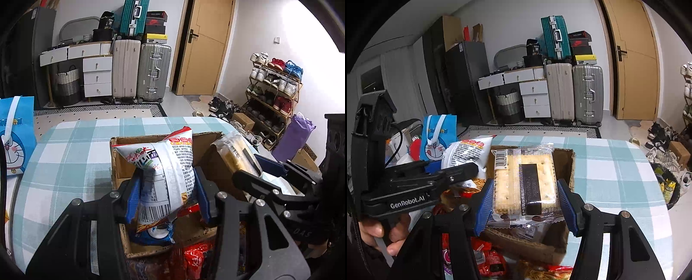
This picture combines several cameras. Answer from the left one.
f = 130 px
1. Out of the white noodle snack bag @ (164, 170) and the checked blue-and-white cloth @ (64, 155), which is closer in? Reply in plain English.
The white noodle snack bag is in front.
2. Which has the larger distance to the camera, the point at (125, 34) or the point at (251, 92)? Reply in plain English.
Probably the point at (251, 92).
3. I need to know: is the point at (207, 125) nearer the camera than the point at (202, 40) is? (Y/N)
Y.
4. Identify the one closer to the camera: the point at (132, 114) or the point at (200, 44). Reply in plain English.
The point at (132, 114) is nearer.
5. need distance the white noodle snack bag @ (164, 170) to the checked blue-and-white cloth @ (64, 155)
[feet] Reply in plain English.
About 1.3 feet, straight-line.
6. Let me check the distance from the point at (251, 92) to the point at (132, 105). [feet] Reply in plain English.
Looks like 6.5 feet.
